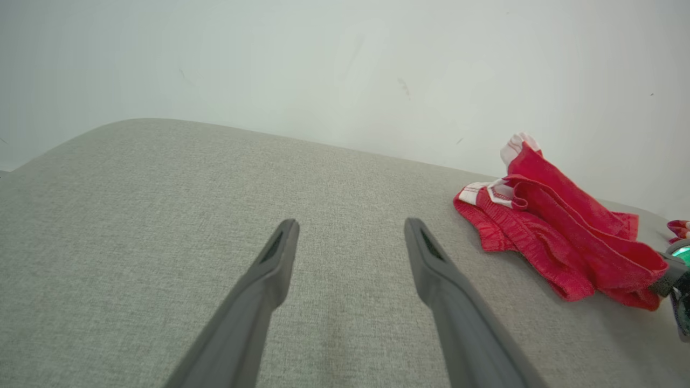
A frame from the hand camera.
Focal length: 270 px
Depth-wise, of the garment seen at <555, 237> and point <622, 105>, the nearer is the garment seen at <555, 237>.
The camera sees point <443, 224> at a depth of 10.5 inches.
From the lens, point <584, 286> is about 8.0 inches away.
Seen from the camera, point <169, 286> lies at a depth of 6.5 inches.
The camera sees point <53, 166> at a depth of 10.0 inches.
